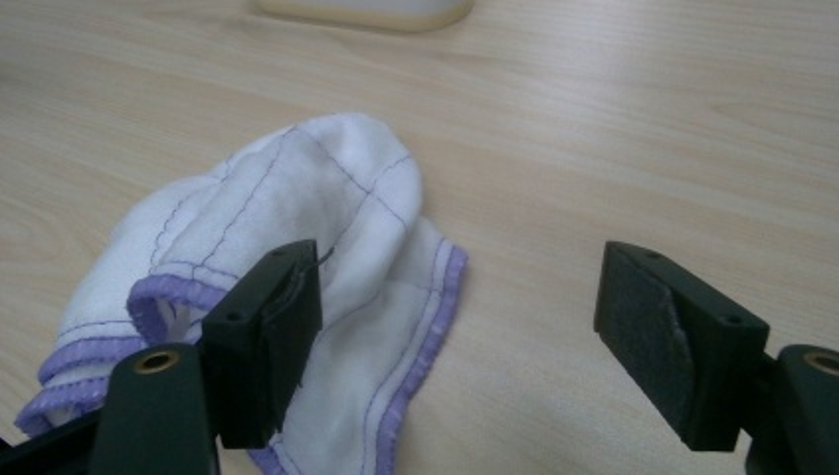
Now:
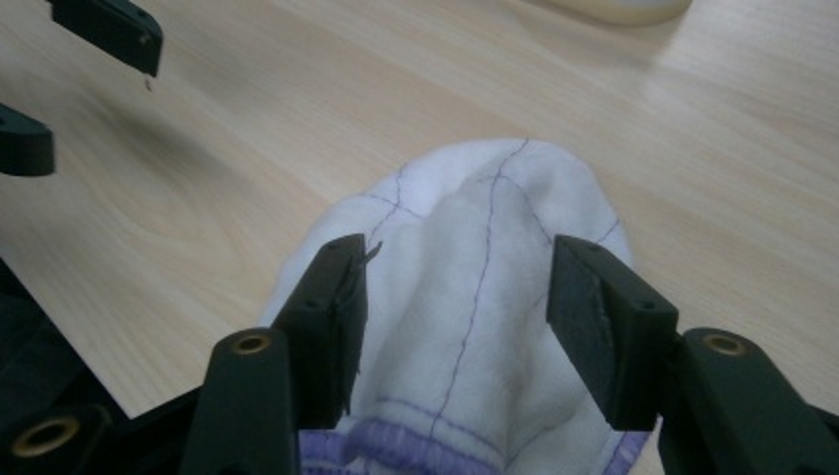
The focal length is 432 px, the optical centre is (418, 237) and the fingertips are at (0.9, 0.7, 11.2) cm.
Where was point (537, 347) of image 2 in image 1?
[336, 247]
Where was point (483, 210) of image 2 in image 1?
[272, 151]
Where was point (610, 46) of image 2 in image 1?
[412, 47]
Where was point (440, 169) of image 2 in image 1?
[260, 145]
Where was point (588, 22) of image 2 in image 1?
[394, 34]
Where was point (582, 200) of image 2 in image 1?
[371, 142]
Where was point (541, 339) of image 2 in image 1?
[340, 236]
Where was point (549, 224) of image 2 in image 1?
[344, 162]
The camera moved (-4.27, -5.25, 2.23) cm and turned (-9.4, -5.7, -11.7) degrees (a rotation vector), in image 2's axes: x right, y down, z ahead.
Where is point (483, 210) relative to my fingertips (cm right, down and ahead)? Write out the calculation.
In image 1: (272, 151)
Lens distortion: small
Corrected for the turn = (272, 151) rotated by (9.4, 5.7, 11.7) degrees = (340, 53)
Disparity in y = 53 - 210 = -157 px
Pixels from centre = 53 - 237 = -184 px
Depth = (focal length * move down - pixels from centre * move ahead) / disparity = (432 * (-5.25) - (-184) * 2.23) / (-157) = (-2268 - (-410.32)) / (-157) = -1857.68 / (-157) = 11.8 cm
Right of the camera = (x - centre x) * depth / focal length = (483 - 418) * 11.8 / 432 = 1.8 cm
Down from the camera = (y - centre y) * depth / focal length = (210 - 237) * 11.8 / 432 = -0.7 cm
Offset = (right, down, depth) - fingertips = (1.8, -0.7, 11.8) - (0.9, 0.7, 11.2) = (0.9, -1.4, 0.6) cm
If I closed now, would that point be between the fingertips? maybe
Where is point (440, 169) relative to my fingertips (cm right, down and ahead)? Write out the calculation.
In image 1: (260, 145)
Lens distortion: small
Corrected for the turn = (260, 145) rotated by (9.4, 5.7, 11.7) degrees = (329, 45)
Disparity in y = 45 - 169 = -124 px
Pixels from centre = 45 - 237 = -192 px
Depth = (focal length * move down - pixels from centre * move ahead) / disparity = (432 * (-5.25) - (-192) * 2.23) / (-124) = (-2268 - (-428.16)) / (-124) = -1839.84 / (-124) = 14.8 cm
Right of the camera = (x - centre x) * depth / focal length = (440 - 418) * 14.8 / 432 = 0.8 cm
Down from the camera = (y - centre y) * depth / focal length = (169 - 237) * 14.8 / 432 = -2.3 cm
Offset = (right, down, depth) - fingertips = (0.8, -2.3, 14.8) - (0.9, 0.7, 11.2) = (-0.1, -3.0, 3.6) cm
If I closed now, would that point be between the fingertips? no
